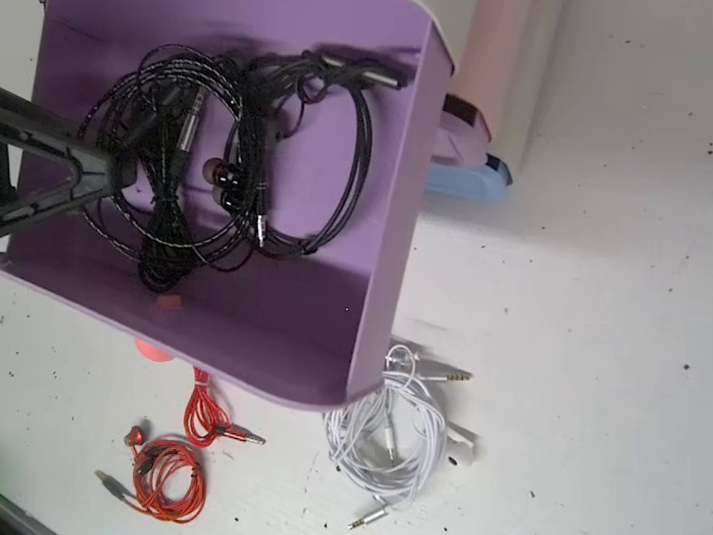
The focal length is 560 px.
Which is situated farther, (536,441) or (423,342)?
(423,342)

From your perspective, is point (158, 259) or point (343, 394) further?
point (158, 259)

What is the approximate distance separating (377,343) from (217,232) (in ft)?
0.342

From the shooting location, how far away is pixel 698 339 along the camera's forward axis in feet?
1.037

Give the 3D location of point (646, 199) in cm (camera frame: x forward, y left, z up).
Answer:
(33.7, -16.7, 3.7)

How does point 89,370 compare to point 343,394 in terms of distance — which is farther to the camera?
point 89,370

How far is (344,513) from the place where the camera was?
0.369m

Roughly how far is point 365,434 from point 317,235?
7.06 inches

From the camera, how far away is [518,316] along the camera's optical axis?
0.351 meters

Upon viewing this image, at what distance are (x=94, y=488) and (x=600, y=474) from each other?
37.6 centimetres

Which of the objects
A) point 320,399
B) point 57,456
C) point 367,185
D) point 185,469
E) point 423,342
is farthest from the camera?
point 57,456

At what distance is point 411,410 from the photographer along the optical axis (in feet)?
1.178

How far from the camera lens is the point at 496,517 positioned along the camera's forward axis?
337 mm

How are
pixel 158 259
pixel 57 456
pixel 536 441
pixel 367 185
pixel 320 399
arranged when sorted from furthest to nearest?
pixel 57 456
pixel 536 441
pixel 158 259
pixel 367 185
pixel 320 399

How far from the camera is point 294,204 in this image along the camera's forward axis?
0.812ft

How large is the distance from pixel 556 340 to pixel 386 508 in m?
0.141

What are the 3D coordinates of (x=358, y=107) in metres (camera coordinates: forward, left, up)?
(0.231, 0.000, 0.062)

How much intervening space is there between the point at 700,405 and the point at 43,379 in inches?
19.59

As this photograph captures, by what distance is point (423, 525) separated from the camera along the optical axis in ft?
1.150

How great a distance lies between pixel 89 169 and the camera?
0.214 meters

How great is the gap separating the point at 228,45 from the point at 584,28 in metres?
0.234

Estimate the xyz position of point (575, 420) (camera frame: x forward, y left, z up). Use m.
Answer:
(0.331, -0.124, -0.081)

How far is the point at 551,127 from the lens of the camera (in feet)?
1.190
